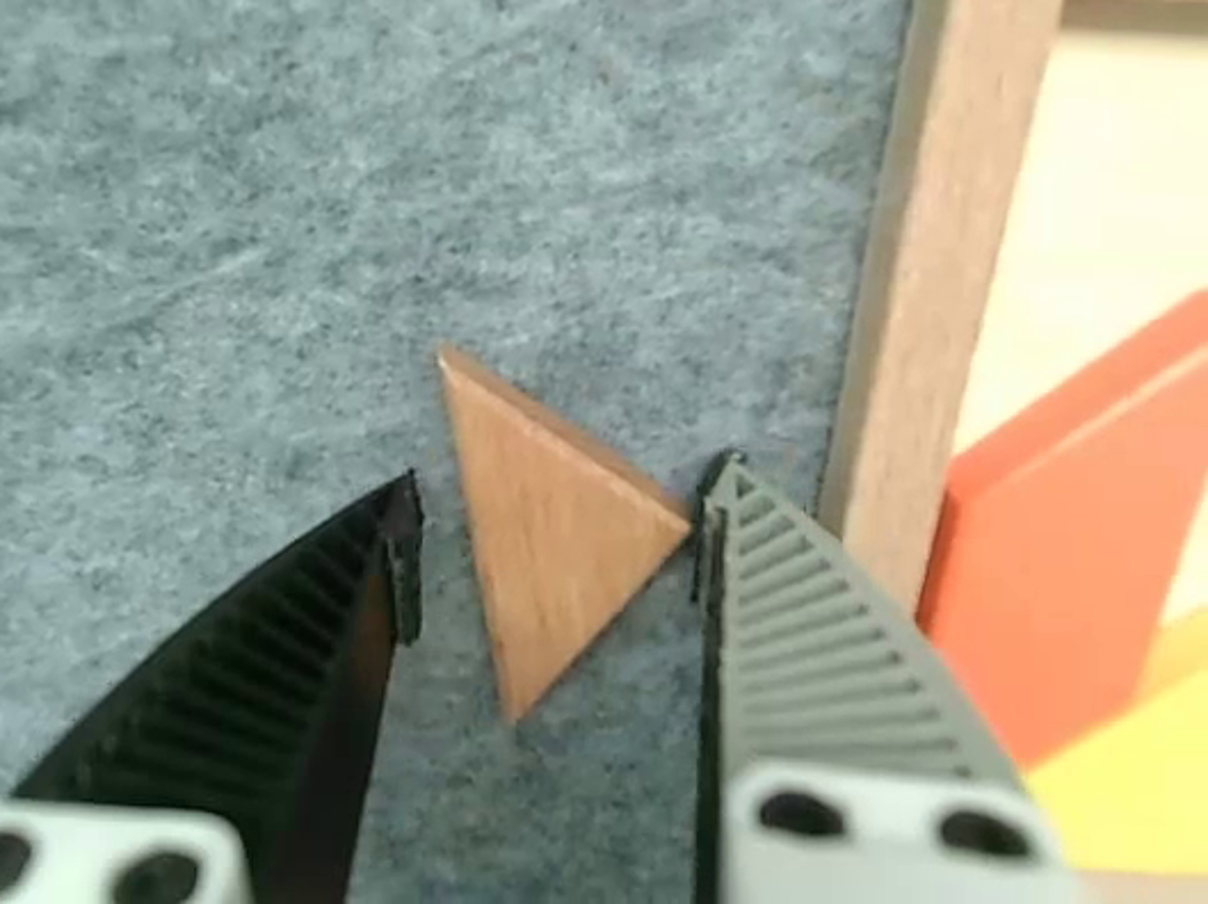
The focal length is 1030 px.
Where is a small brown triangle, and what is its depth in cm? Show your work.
Position in the image: (558, 551)
Edges: (470, 534), (673, 499)
Size in the image = sqrt((673 - 470)^2 + (534 - 499)^2) = 206 px
Physical size: about 2.3 cm
Distance from the camera = focal length * physical size / size in the image = 1030 * 2.3 / 206 = 11.5 cm
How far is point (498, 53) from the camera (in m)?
0.106
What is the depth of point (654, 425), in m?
0.120
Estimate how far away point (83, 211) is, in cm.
11.3
